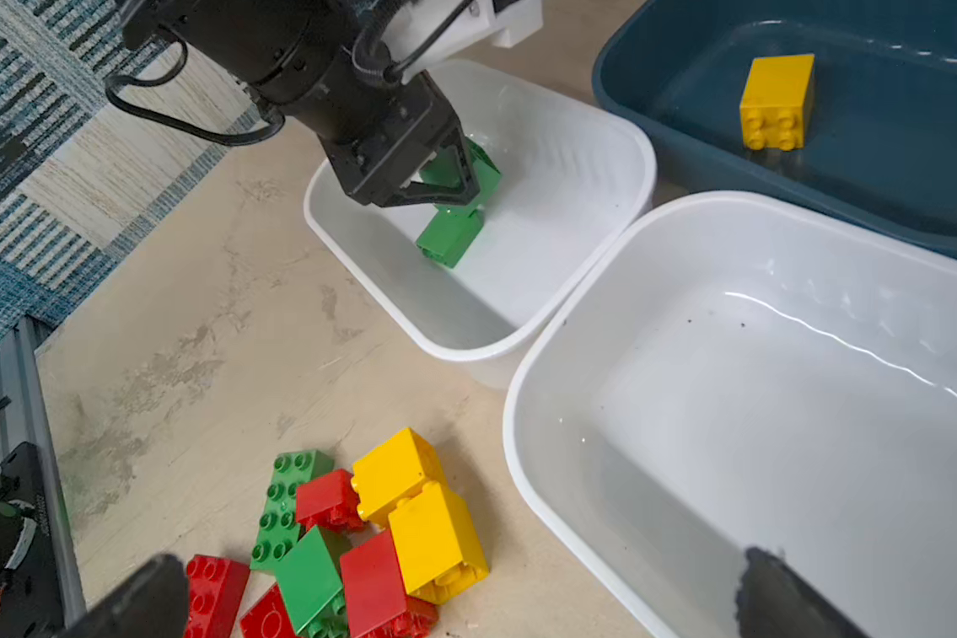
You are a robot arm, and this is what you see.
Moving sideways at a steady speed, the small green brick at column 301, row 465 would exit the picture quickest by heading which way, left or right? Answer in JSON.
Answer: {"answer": "left"}
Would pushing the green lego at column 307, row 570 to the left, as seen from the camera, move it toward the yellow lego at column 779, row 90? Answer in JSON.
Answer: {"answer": "no"}
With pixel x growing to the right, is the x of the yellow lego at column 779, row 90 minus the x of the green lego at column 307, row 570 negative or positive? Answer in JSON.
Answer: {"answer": "positive"}
